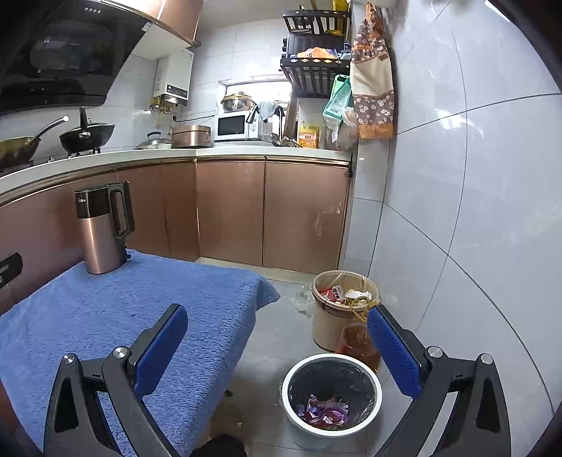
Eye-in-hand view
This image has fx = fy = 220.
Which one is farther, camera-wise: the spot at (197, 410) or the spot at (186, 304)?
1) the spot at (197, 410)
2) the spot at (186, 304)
2)
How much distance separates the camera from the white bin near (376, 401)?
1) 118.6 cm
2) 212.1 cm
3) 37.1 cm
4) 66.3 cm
3)
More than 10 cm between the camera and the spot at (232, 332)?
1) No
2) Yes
2)
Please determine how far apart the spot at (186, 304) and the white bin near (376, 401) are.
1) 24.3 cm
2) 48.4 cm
2)
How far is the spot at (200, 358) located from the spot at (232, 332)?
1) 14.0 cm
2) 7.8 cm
2)
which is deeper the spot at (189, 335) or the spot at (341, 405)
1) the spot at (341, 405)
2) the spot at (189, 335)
1)
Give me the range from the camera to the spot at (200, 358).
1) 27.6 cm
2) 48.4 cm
1)
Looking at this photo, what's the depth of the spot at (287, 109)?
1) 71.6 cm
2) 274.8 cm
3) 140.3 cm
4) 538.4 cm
3)
